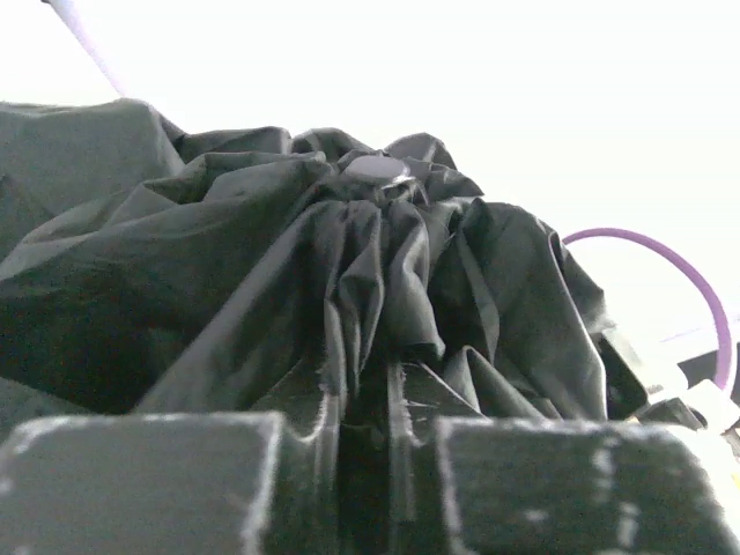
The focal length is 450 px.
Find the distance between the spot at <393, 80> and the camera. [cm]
The camera is 66.9 cm from the spot at <393, 80>.
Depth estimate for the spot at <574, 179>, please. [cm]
Approximately 67.8 cm.
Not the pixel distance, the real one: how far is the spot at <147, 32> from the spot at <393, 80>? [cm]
The distance is about 39.8 cm.
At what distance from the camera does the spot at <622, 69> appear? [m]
About 0.606 m from the camera.
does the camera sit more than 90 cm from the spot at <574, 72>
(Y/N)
N
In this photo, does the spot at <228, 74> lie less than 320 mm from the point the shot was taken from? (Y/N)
N
